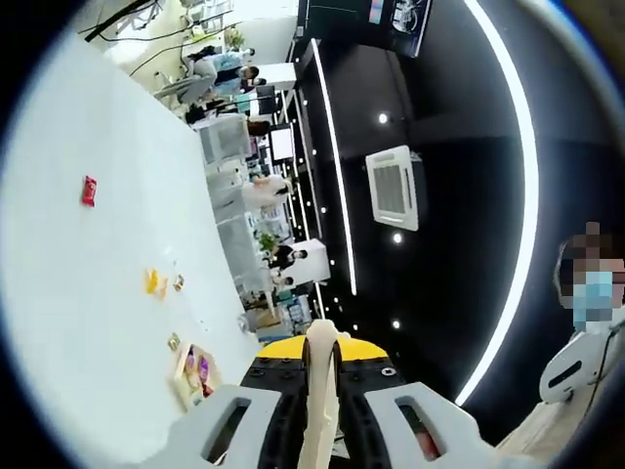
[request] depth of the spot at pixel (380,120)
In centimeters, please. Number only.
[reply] 241.4
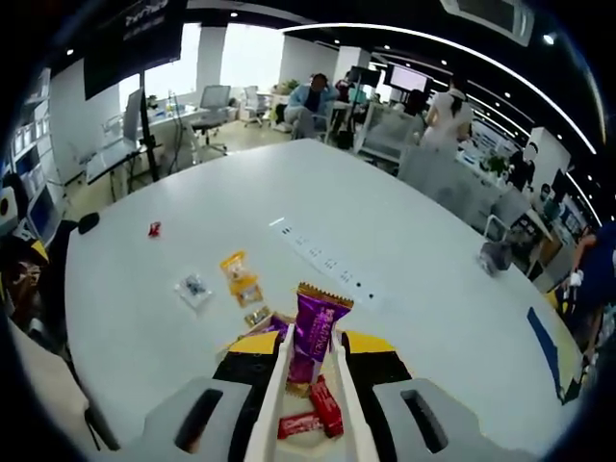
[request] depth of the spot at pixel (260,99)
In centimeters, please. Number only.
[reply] 343.9
